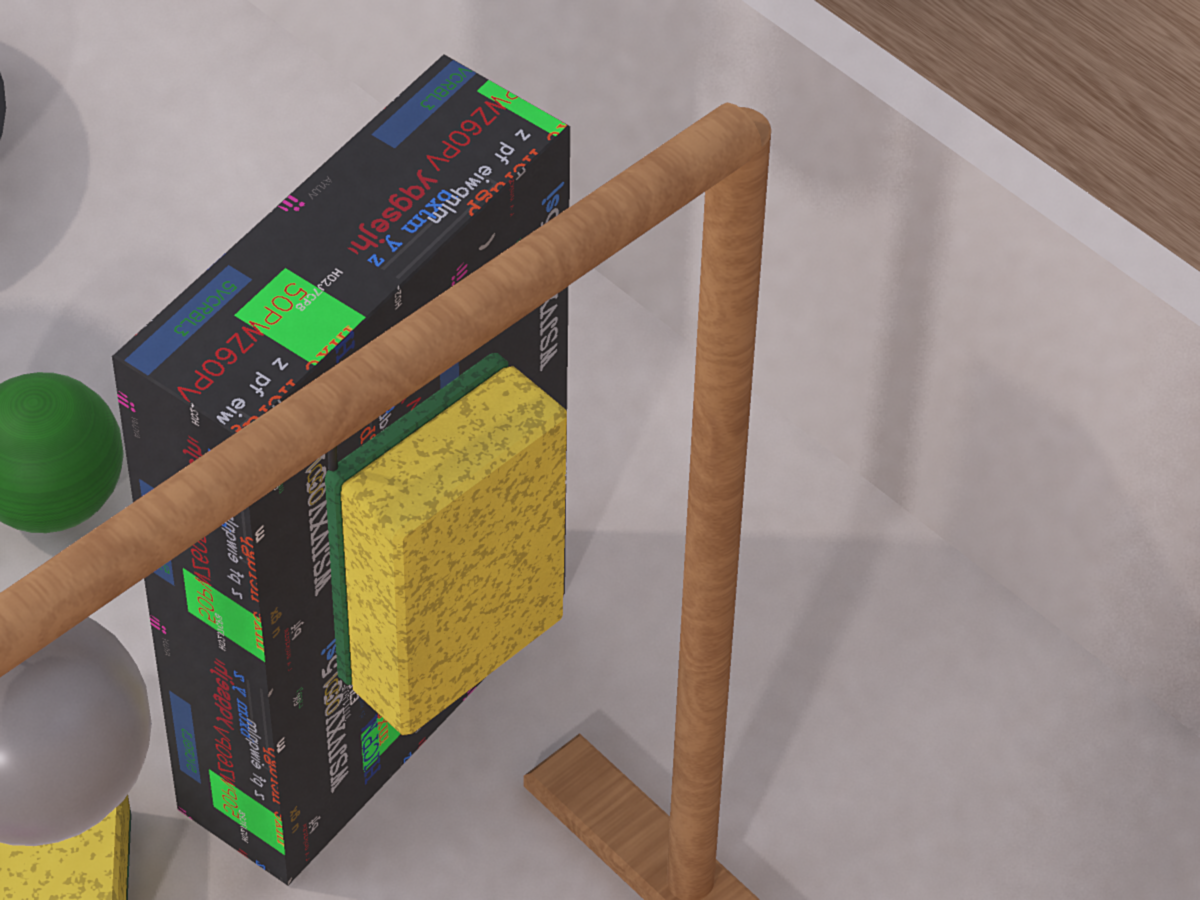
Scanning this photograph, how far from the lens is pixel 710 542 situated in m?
1.217

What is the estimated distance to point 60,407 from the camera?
147.8 centimetres

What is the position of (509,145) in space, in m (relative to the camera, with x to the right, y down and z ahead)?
(-0.032, -0.107, 1.272)

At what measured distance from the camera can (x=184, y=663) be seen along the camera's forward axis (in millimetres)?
1339

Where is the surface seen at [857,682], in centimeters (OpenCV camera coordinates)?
(10.5, 9.5, 148.0)

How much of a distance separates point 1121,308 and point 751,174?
11.91 inches

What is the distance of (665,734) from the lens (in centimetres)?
146.3

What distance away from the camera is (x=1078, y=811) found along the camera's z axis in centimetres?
144.3

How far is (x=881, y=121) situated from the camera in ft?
4.531

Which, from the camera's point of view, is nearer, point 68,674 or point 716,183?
point 68,674

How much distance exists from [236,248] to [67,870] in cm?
27.6

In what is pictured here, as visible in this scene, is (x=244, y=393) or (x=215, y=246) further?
(x=215, y=246)

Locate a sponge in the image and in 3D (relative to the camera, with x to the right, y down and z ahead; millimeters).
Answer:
(448, 542), at (-43, 26, 1033)

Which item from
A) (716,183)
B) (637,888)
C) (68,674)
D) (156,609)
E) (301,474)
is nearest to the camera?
(68,674)

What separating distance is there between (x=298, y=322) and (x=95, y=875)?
10.63 inches

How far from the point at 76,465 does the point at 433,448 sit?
0.477m

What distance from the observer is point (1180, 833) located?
143.8 centimetres

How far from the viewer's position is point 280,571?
1267mm
